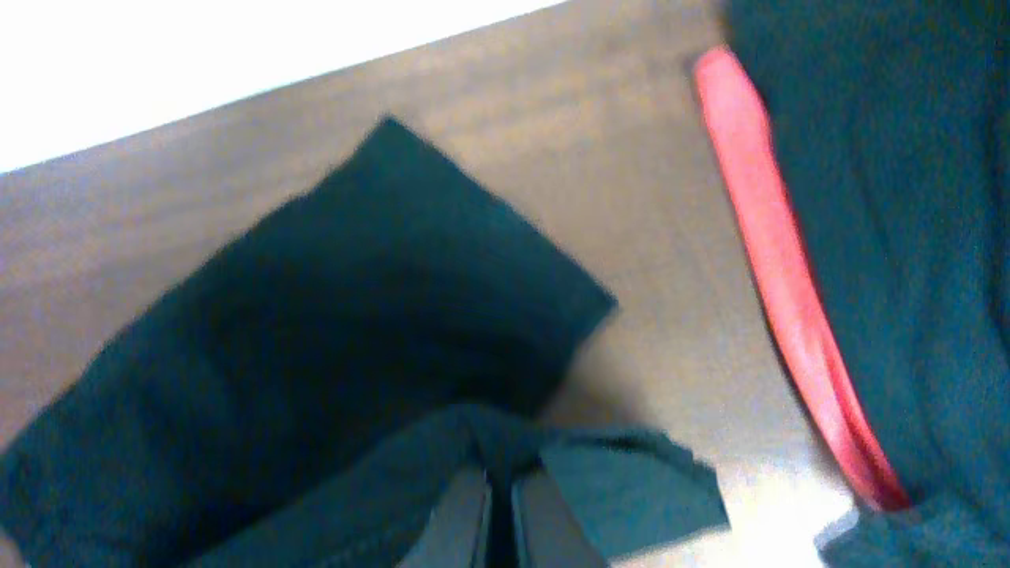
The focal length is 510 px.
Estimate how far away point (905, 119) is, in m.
0.358
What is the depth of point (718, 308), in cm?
37.3
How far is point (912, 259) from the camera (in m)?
0.338
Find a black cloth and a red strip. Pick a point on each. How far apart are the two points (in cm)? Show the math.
Black cloth: pixel (390, 305), depth ~ 42.6 cm
Red strip: pixel (734, 112), depth ~ 40.1 cm
Offset in the image plane ~ 31.5 cm
Depth offset = 42.6 - 40.1 = 2.5 cm
Distance = sqrt(offset in the image plane**2 + depth offset**2) = sqrt(31.5**2 + 2.5**2) = 31.6 cm
